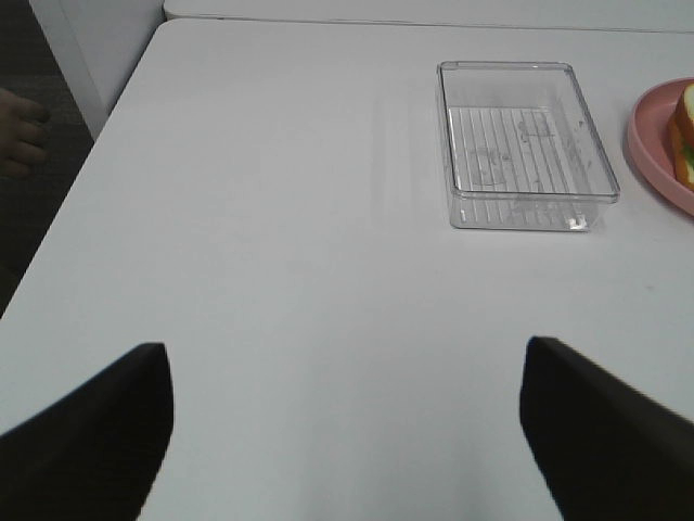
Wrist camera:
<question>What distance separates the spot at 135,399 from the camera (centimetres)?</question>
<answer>10.0</answer>
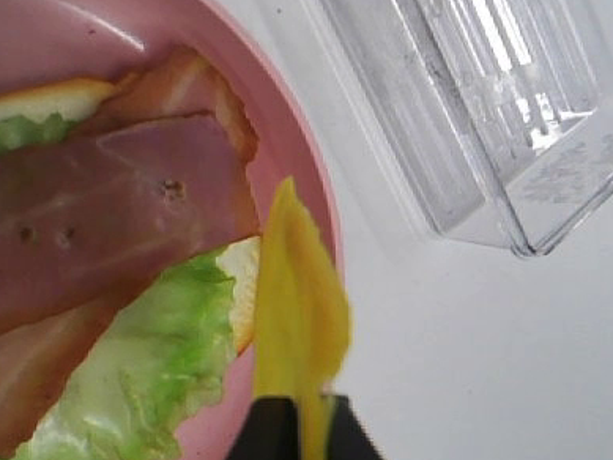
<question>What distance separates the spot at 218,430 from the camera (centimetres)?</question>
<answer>25.5</answer>
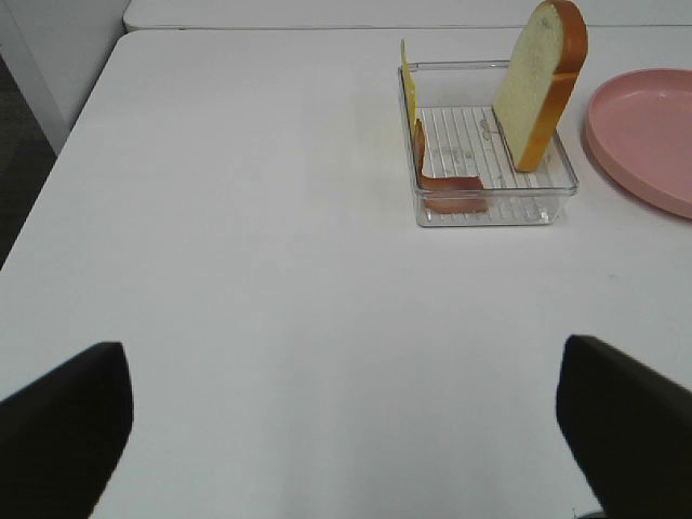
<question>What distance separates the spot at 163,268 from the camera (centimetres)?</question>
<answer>43.8</answer>
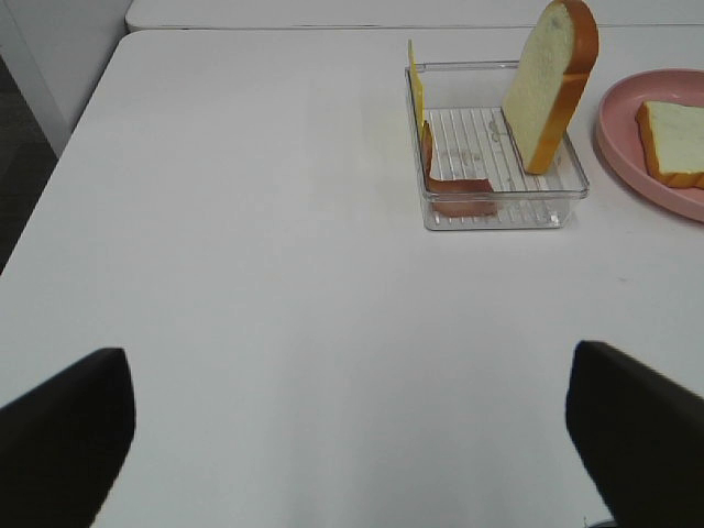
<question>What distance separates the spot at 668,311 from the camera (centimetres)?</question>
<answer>41.6</answer>
